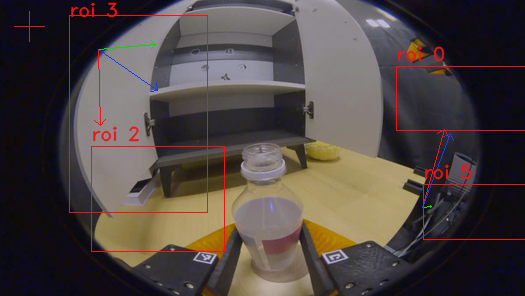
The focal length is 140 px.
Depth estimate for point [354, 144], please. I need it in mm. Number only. 296
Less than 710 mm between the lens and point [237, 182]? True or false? True.
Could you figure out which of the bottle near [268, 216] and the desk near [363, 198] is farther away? desk
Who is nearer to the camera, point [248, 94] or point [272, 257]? point [272, 257]
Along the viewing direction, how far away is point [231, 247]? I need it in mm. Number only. 86
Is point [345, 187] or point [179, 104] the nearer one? point [345, 187]
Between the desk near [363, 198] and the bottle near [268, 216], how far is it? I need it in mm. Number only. 336
